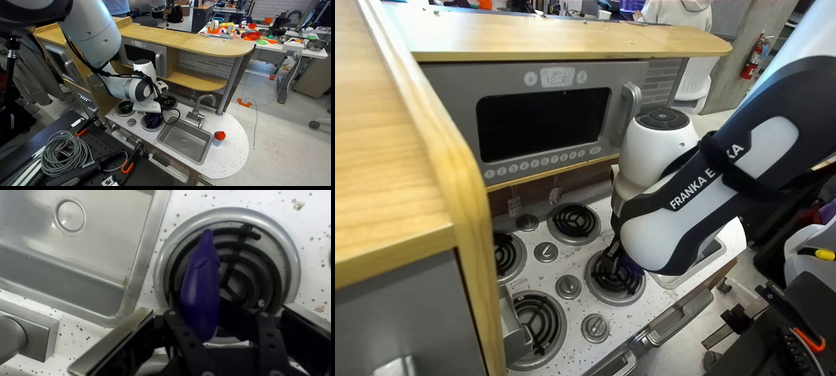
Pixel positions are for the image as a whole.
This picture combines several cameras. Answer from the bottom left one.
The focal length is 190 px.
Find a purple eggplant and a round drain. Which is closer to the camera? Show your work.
Purple eggplant: pixel (200, 277), depth ≈ 13.4 cm
Round drain: pixel (70, 215), depth ≈ 24.5 cm
Comparison: 13.4 < 24.5
Answer: purple eggplant
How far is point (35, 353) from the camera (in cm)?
21.9
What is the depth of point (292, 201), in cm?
15.4
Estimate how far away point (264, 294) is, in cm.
16.7
